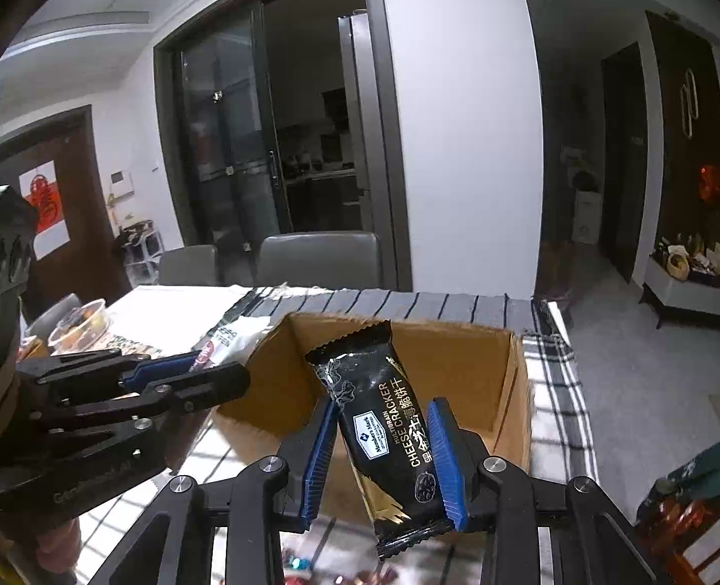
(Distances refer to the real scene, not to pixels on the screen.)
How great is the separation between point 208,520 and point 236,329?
10.5 cm

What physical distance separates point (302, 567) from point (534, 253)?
139.7 cm

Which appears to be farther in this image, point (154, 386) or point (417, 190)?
point (417, 190)

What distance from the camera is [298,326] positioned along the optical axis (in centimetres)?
32.9

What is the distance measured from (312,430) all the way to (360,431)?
0.022 metres

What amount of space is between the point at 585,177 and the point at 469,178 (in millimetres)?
2604

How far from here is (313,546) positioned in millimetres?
224

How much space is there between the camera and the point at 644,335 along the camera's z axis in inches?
53.19

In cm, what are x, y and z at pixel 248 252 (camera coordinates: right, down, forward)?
(-73.3, -27.1, 195.2)

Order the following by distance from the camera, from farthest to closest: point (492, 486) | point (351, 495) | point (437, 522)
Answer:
point (351, 495)
point (437, 522)
point (492, 486)

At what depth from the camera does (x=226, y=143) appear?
63.56 inches

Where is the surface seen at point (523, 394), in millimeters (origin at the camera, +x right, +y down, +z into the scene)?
(114, 70, 187)

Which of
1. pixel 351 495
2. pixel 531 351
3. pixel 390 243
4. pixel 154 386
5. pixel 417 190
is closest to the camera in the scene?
pixel 154 386

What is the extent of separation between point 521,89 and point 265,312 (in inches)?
48.30

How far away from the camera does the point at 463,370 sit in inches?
11.03

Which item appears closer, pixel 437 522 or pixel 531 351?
pixel 437 522

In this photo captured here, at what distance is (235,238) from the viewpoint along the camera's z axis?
1.933 metres

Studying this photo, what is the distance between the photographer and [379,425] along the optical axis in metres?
0.110

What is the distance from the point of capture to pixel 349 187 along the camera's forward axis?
11.134 ft

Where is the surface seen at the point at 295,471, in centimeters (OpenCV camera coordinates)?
(-1.9, 4.9, 7.5)

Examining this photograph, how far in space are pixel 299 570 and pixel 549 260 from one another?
6.963 feet

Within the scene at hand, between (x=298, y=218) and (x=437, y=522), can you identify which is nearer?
(x=437, y=522)

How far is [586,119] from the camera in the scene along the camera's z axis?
2.378 meters
